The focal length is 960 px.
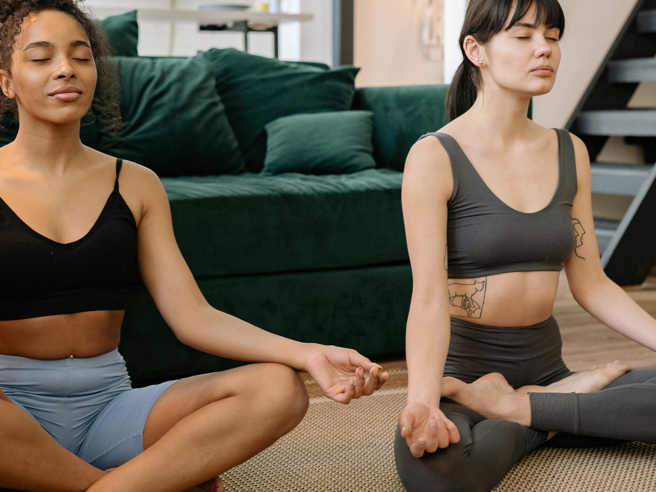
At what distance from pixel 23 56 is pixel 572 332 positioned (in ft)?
6.77

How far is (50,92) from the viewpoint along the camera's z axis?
1482 millimetres

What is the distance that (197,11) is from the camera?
5.65 meters

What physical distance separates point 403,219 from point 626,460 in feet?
2.70

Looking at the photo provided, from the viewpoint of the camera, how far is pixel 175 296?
63.4 inches

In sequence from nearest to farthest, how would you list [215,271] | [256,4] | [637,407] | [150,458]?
[150,458] → [637,407] → [215,271] → [256,4]

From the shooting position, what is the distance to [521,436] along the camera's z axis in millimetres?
1768

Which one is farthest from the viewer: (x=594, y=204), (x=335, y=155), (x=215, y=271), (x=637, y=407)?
(x=594, y=204)

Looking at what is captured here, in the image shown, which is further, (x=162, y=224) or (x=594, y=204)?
(x=594, y=204)

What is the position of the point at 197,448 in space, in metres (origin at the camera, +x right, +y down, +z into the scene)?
(-0.20, 0.31, 1.47)

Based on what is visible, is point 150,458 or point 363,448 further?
point 363,448

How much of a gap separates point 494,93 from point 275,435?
781 mm

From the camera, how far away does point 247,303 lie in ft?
8.19

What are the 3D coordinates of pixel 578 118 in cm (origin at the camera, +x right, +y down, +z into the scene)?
(120, -61, 462)

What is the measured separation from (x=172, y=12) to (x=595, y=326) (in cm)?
339

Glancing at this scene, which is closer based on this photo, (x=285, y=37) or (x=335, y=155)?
(x=335, y=155)

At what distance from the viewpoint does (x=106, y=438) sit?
5.05ft

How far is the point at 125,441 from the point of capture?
1.54 metres

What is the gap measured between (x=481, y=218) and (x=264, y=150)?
1.49 metres

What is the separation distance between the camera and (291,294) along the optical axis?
101 inches

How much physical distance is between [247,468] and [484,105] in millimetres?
826

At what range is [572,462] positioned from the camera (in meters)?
1.86

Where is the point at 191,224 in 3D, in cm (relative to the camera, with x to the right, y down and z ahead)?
(-35, -6, 241)
